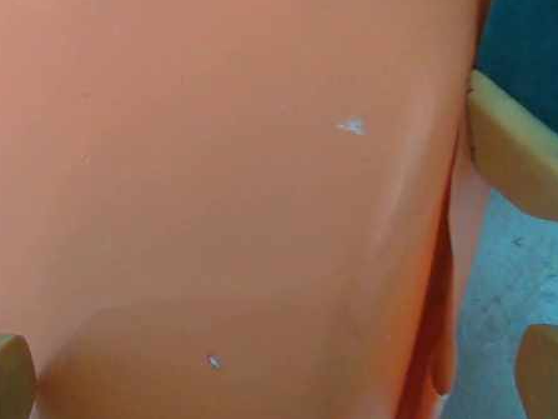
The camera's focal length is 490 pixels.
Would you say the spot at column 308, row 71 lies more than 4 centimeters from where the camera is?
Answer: yes
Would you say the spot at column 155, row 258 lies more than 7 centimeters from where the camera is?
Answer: yes
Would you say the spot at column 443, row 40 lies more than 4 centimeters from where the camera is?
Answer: yes
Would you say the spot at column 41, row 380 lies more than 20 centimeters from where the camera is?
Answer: no
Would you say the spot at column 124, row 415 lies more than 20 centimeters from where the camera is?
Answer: no
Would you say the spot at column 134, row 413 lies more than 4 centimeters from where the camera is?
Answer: yes
